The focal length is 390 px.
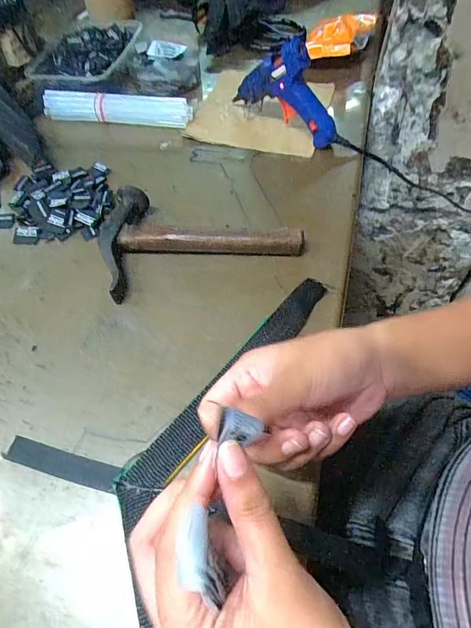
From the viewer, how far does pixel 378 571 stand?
1.083 feet

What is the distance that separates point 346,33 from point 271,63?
0.554 feet

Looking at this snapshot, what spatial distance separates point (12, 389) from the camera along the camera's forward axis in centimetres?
30.6

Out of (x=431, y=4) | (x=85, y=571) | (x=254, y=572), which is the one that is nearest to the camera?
(x=254, y=572)

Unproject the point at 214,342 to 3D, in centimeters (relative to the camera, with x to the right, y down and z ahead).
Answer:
(-1.7, 2.3, 32.0)

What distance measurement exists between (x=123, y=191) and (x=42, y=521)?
11.33 inches

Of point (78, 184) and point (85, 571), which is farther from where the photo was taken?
point (78, 184)

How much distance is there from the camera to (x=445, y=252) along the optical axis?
0.579 metres

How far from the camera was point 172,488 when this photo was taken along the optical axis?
0.591 ft

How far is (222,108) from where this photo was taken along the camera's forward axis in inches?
19.63

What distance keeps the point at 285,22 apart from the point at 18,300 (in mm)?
608

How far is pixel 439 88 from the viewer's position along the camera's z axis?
16.07 inches

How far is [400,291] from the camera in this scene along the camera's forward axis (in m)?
0.669

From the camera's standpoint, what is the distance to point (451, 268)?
1.977 ft

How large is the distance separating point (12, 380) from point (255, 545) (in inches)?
9.52

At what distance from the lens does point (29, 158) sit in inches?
18.17

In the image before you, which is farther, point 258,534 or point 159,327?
point 159,327

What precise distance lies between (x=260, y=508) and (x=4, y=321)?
286mm

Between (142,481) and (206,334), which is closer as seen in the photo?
(142,481)

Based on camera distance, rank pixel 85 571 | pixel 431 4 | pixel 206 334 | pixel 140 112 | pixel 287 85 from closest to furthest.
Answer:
pixel 85 571 < pixel 206 334 < pixel 431 4 < pixel 287 85 < pixel 140 112

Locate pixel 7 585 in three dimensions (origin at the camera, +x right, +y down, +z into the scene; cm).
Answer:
(-13.6, 16.2, 23.4)

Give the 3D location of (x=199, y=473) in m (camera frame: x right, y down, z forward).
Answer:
(-0.015, 0.067, 0.166)

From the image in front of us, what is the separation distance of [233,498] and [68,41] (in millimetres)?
705
